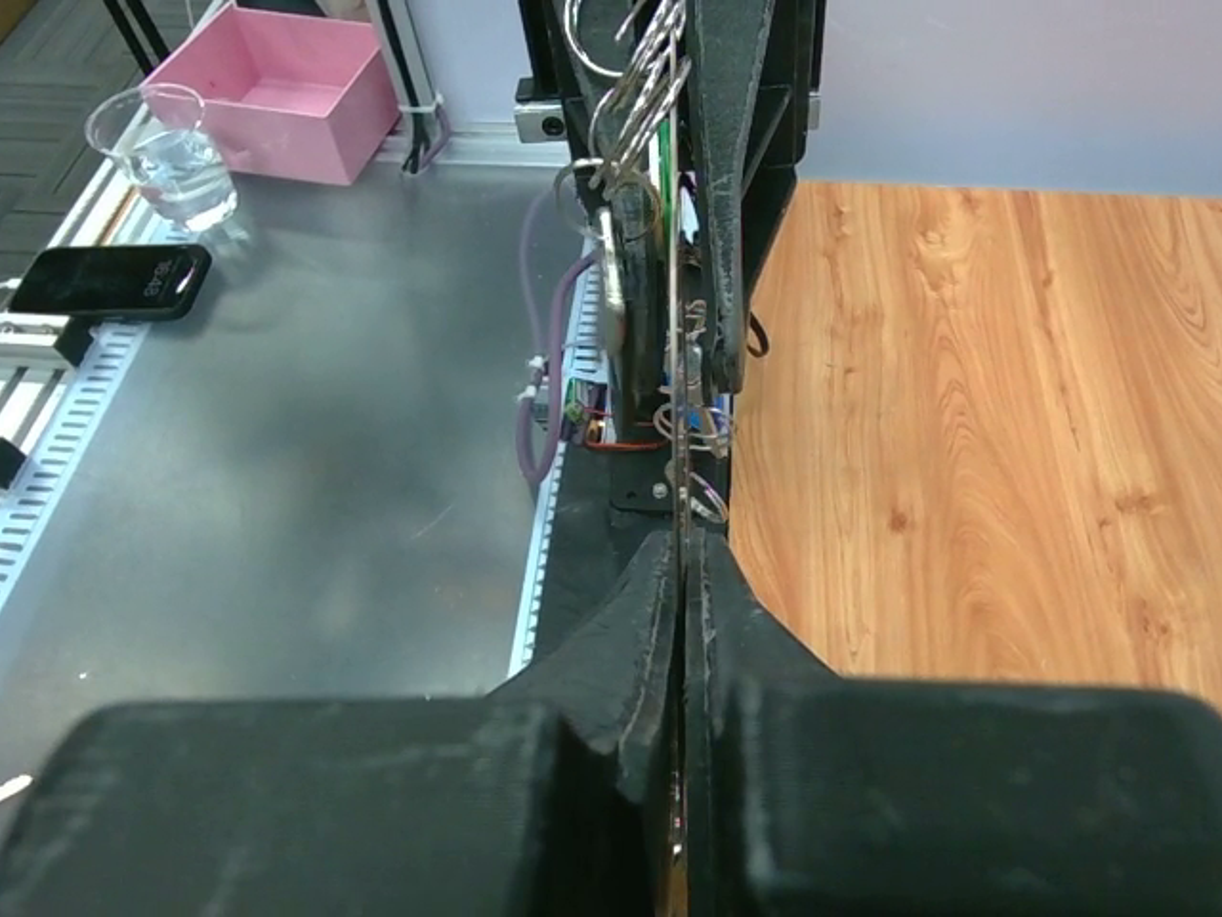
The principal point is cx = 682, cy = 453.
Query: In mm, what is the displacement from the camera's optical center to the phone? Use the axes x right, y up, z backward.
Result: (-457, 140, -660)
